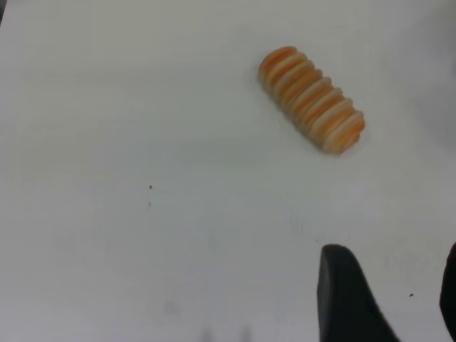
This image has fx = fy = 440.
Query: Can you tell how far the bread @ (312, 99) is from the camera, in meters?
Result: 0.488 m
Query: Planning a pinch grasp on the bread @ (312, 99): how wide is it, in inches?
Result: 2.5 in
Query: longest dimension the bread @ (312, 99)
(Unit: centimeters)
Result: 14.5 cm
